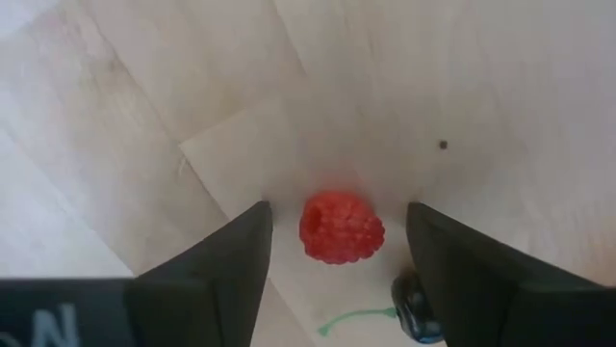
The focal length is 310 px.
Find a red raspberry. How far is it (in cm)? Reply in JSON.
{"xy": [342, 228], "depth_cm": 7.8}
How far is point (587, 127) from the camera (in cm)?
7.6
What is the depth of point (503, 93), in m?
0.073
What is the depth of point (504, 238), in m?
0.089
